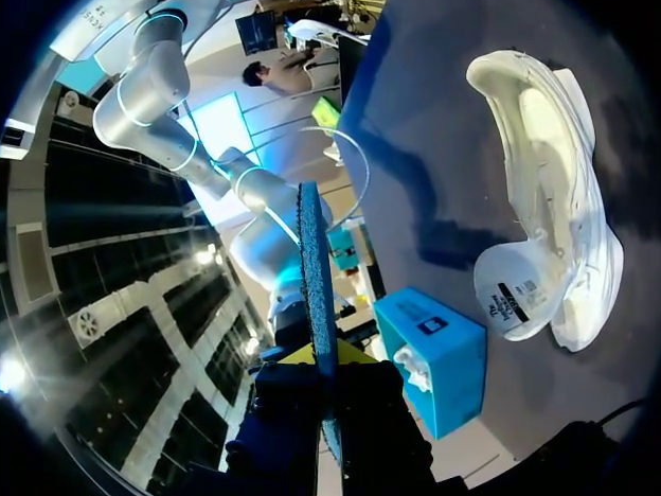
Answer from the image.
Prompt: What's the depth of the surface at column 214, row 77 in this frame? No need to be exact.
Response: I'd say 1.71 metres.

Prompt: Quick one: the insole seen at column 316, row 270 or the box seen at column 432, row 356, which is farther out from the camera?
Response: the box

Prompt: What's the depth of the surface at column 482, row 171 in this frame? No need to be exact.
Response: 0.25 metres or so.

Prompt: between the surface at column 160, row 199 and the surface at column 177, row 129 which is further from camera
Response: The surface at column 160, row 199 is more distant.

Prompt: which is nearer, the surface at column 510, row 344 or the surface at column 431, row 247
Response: The surface at column 510, row 344, I think.

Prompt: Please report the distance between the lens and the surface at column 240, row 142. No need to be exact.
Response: It's 1.57 metres away.

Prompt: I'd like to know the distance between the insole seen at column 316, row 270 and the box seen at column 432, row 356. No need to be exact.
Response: I get 0.37 metres.

